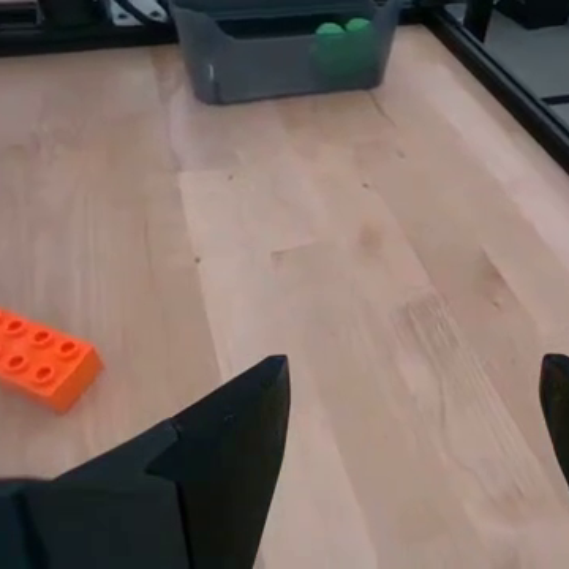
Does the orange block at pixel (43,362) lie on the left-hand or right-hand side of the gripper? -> left
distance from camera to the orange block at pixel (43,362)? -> 24 centimeters
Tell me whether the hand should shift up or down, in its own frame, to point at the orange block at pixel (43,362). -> down
